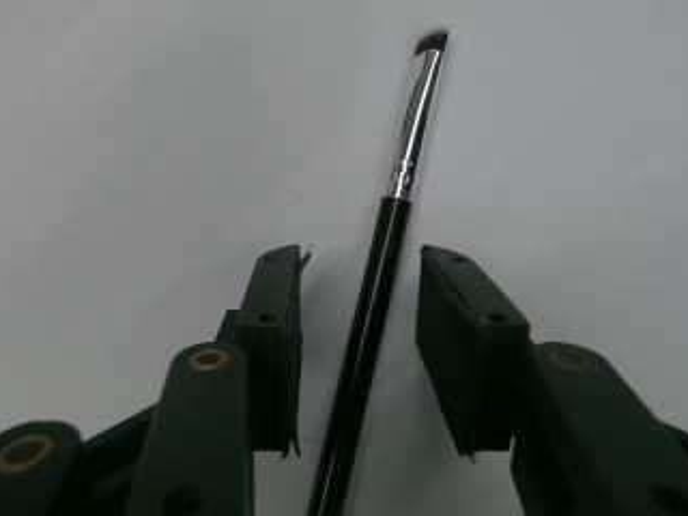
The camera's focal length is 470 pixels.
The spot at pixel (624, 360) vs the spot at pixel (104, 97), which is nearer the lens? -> the spot at pixel (624, 360)
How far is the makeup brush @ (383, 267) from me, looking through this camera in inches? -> 4.4 inches
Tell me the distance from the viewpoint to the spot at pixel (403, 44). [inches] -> 5.0 inches
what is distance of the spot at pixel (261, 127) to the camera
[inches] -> 4.9 inches
